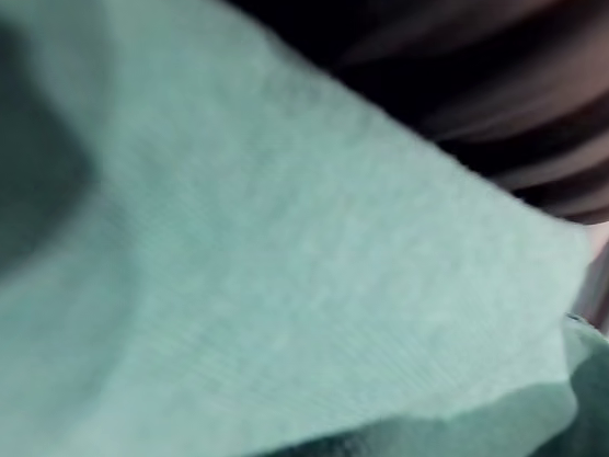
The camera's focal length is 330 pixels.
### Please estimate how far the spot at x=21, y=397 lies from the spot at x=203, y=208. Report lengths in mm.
33 mm.

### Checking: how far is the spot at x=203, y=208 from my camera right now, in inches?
1.9 in.

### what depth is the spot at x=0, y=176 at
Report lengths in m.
0.040 m.

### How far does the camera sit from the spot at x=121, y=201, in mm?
47 mm.

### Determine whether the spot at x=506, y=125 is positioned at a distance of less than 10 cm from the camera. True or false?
True.

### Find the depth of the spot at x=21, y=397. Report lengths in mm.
42 mm.

